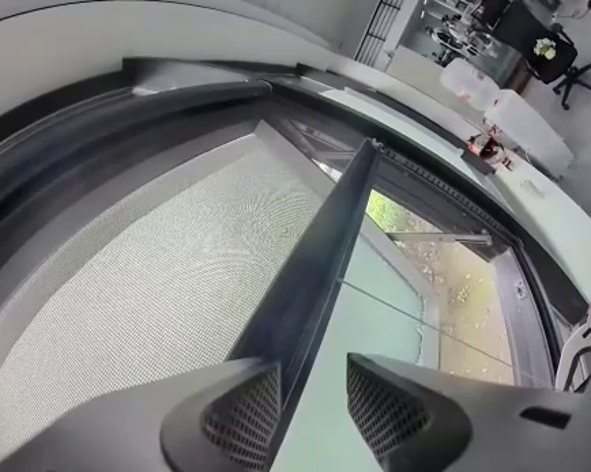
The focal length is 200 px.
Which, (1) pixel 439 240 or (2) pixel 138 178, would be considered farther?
(1) pixel 439 240

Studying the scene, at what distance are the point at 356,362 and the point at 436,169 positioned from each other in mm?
502

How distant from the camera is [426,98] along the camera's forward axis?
6.896 feet

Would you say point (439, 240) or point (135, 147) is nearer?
point (135, 147)

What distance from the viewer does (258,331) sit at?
0.377ft

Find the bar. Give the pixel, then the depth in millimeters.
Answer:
(316,265), 148 millimeters

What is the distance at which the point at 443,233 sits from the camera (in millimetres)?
489

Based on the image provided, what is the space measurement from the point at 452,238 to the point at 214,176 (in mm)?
610

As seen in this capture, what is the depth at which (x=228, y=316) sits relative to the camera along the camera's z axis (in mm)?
281

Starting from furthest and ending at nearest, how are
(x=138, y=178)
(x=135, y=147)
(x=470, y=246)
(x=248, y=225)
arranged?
(x=470, y=246) → (x=248, y=225) → (x=138, y=178) → (x=135, y=147)

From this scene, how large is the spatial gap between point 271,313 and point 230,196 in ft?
1.05

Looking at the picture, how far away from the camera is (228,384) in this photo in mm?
69

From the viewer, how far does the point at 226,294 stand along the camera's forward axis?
0.30 meters

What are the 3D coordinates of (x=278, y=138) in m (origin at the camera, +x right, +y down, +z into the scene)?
(-0.046, -0.256, 0.516)

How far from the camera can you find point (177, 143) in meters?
0.31

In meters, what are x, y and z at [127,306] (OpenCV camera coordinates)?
(-0.218, 0.085, 0.216)

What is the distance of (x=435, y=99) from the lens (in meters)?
2.04

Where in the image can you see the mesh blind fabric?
[138, 279]

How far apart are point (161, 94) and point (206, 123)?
102 millimetres
